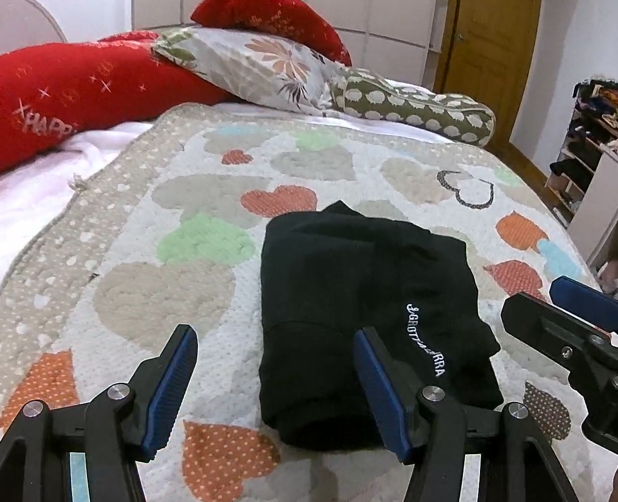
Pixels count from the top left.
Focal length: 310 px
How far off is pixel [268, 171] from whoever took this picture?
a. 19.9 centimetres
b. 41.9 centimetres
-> b. 41.9 centimetres
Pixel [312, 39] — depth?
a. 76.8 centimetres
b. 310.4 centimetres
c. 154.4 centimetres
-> a. 76.8 centimetres
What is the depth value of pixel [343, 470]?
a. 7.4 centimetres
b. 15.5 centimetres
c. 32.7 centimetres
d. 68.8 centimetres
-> b. 15.5 centimetres
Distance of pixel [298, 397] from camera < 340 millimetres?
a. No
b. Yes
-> b. Yes
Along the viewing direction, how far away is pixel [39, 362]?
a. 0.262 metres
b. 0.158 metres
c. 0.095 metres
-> b. 0.158 metres
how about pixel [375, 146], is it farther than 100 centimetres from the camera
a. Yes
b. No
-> b. No
